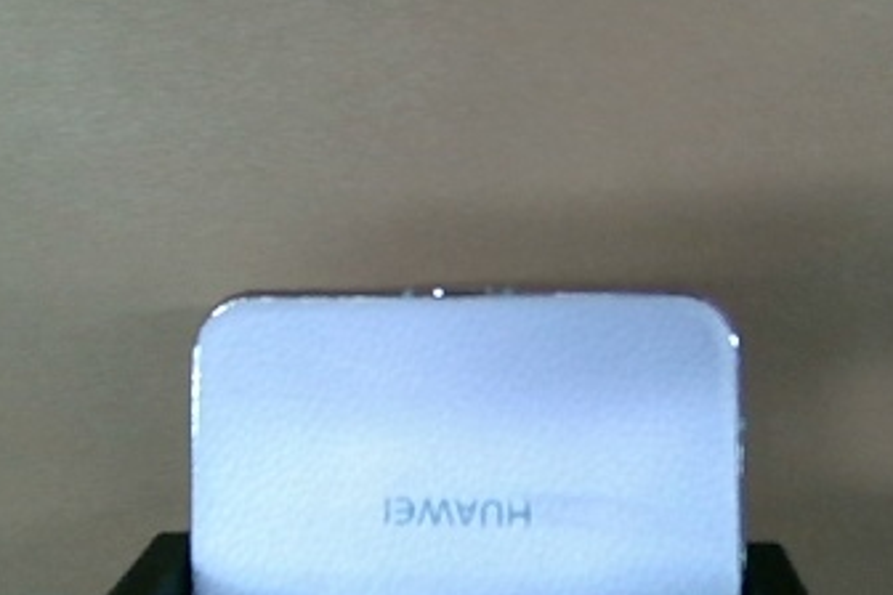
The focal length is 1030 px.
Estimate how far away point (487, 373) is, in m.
0.136
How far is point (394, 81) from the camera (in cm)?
17.7
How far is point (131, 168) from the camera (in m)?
0.177
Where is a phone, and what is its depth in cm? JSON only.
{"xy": [469, 503], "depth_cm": 13.5}
